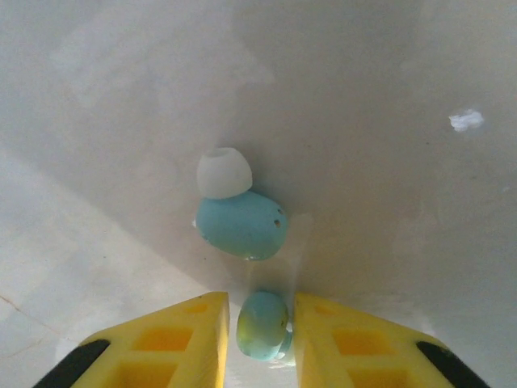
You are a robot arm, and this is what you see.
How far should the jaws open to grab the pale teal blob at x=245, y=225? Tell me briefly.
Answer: roughly 1.5 cm
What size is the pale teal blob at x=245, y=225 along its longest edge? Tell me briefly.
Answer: I'd put the pale teal blob at x=245, y=225 at 2.1 cm.
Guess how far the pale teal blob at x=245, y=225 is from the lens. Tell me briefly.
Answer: Approximately 7.0 cm.
